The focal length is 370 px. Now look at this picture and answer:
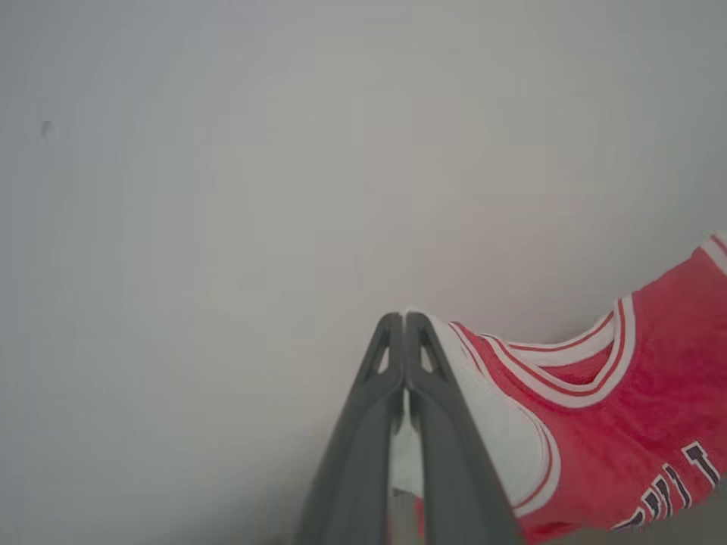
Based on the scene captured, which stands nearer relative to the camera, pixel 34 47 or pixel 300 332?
pixel 34 47

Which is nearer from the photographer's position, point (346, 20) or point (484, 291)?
point (346, 20)

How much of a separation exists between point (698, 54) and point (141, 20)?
1.245ft

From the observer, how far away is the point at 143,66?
198mm

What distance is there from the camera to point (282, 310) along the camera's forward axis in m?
0.305

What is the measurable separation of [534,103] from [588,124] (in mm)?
54

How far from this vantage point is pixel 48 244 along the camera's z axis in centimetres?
24.2

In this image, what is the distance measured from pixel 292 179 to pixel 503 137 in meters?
0.150

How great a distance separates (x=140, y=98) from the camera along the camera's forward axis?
8.10 inches

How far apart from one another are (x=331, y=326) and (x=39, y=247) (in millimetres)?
197

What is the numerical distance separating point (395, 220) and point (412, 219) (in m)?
0.013

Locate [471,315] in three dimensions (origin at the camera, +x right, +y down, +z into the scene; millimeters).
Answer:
(101, 40, 341)

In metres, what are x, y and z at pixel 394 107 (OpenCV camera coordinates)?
(0.019, -0.104, 0.230)

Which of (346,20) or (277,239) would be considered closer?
(346,20)

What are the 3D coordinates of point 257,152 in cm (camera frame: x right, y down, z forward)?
(-6.3, -7.2, 23.0)

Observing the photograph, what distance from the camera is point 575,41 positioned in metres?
0.228

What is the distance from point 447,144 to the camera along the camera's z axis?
0.249 metres

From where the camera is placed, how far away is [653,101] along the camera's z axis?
0.860 feet

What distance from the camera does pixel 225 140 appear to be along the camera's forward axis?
223 mm

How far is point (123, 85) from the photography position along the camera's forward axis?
20.1cm

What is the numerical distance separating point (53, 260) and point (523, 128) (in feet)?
1.057
